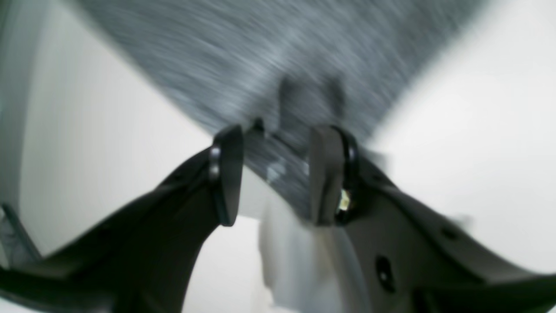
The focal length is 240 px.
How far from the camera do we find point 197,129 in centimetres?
18.9

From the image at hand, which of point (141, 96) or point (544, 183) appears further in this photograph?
point (141, 96)

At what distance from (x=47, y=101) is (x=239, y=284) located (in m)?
0.314

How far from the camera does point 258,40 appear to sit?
15.8 cm

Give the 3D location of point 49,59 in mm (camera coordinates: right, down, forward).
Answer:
(-267, -114, 265)

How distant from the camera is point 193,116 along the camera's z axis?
19.0 centimetres

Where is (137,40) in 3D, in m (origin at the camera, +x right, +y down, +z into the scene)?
(-0.126, -0.103, 0.204)

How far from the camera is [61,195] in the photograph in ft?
1.006

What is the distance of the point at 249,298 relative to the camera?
205mm

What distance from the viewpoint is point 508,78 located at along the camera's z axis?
11.2 centimetres

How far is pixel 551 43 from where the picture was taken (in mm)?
103

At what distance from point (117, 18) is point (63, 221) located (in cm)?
28.6

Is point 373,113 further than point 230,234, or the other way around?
point 230,234

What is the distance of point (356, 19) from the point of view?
134mm

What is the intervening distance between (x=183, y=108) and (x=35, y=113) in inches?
10.25

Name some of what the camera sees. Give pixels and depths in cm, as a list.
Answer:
- shirt (269, 56): 15.7 cm

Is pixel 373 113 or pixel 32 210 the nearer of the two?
pixel 373 113

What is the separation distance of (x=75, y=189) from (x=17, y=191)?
20.4 centimetres
